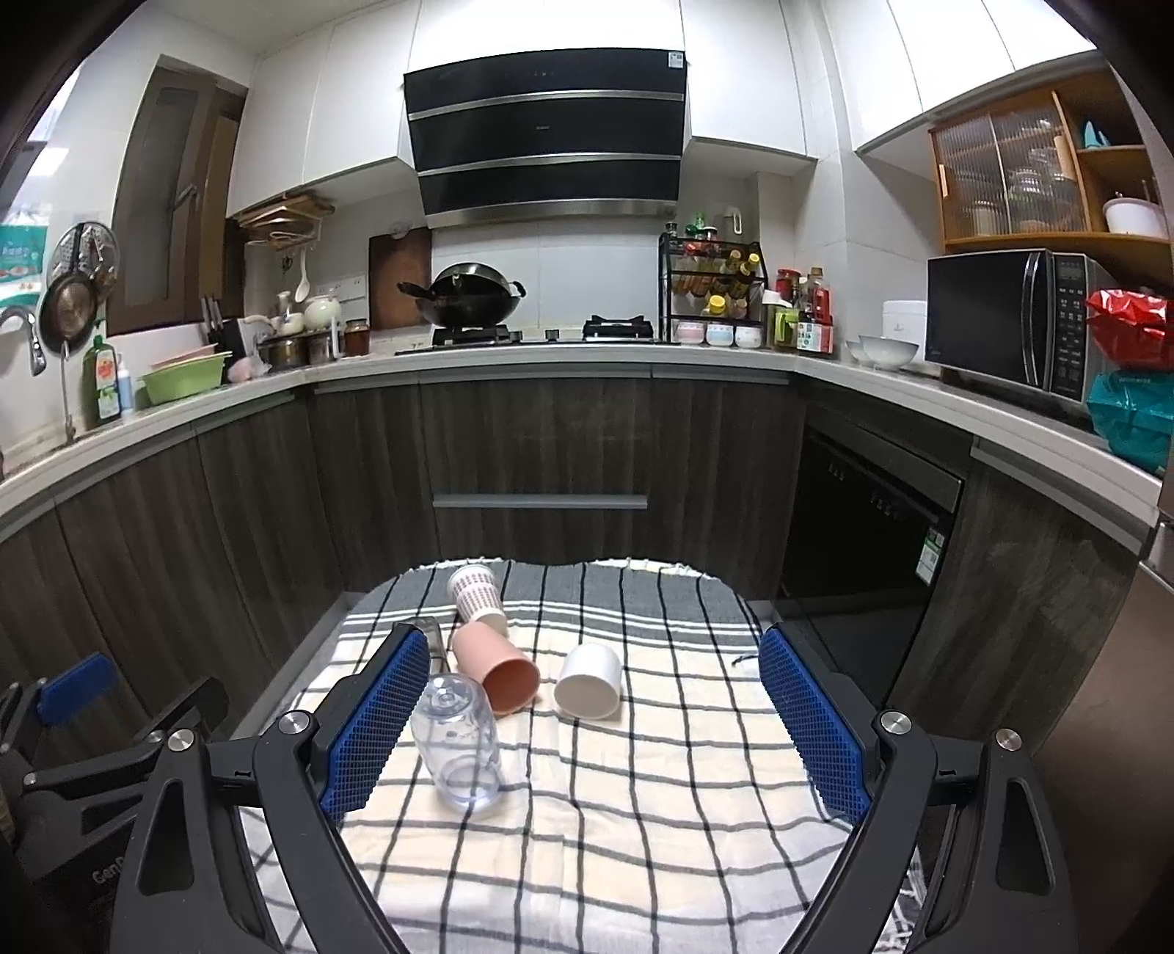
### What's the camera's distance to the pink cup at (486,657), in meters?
Seen from the camera, the pink cup at (486,657) lies at a depth of 0.449 meters.

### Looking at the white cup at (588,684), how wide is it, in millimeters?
For the white cup at (588,684), the width is 63 millimeters.

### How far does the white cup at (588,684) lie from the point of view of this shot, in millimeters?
The range from the camera to the white cup at (588,684) is 434 millimeters.

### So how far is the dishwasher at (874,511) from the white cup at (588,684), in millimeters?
The actual distance between the dishwasher at (874,511) and the white cup at (588,684) is close to 651 millimeters.

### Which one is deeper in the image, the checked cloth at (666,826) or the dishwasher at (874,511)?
Between the checked cloth at (666,826) and the dishwasher at (874,511), the one that lies farther from the camera is the dishwasher.

